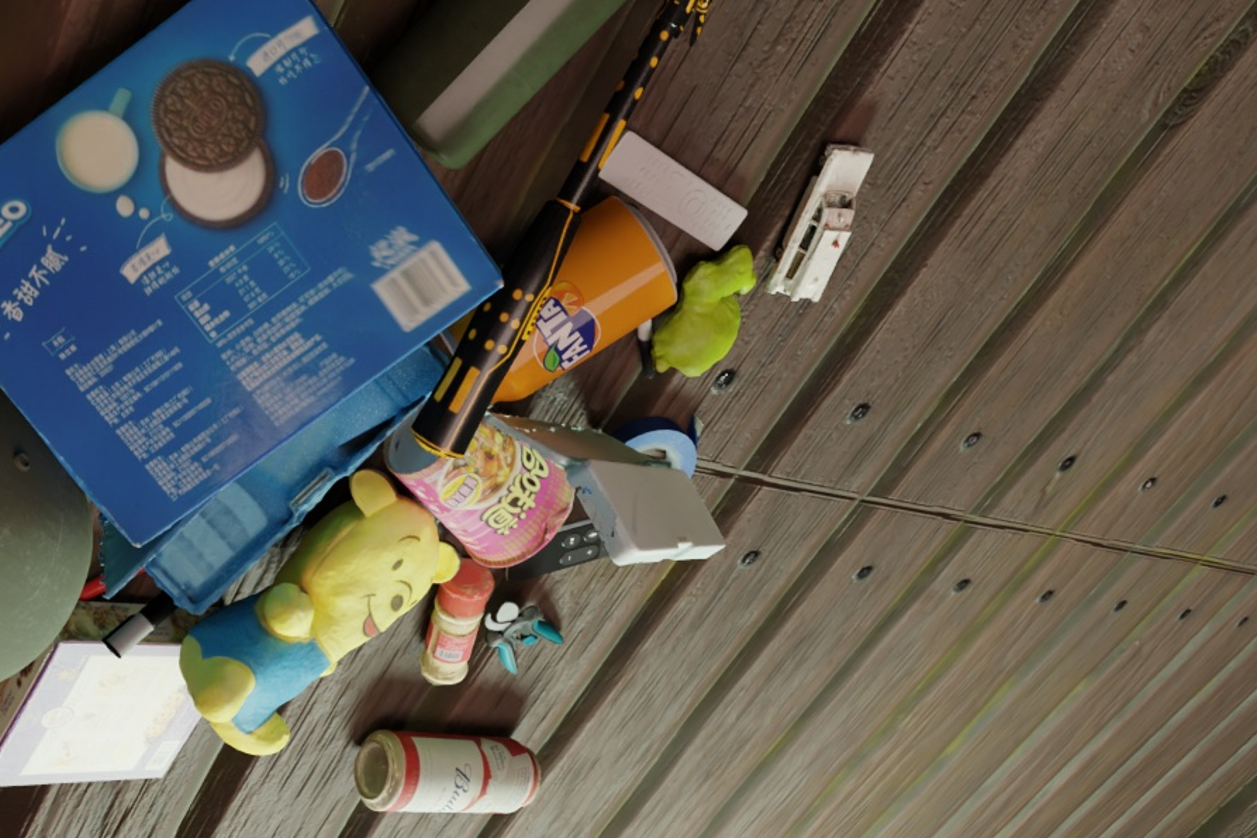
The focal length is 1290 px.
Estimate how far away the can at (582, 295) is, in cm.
81.2
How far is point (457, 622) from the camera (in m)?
0.990
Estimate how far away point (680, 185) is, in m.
0.830
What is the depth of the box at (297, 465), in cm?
76.4
